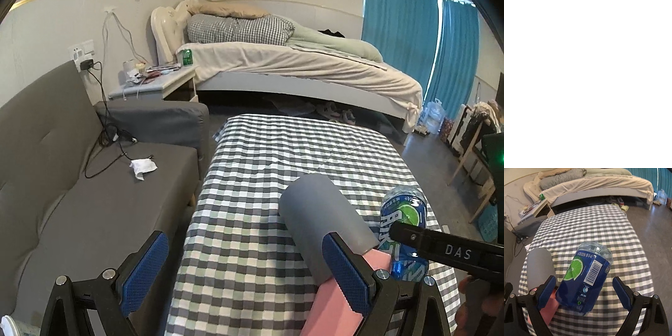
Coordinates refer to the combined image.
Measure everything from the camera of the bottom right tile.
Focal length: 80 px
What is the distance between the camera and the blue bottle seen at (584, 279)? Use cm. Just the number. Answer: 10.3
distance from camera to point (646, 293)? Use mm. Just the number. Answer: 118
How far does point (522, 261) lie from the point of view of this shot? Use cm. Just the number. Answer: 51.8
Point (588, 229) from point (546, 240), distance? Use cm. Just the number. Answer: 15.4
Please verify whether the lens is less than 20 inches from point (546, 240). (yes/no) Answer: yes
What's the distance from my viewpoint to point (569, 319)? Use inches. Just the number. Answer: 4.8
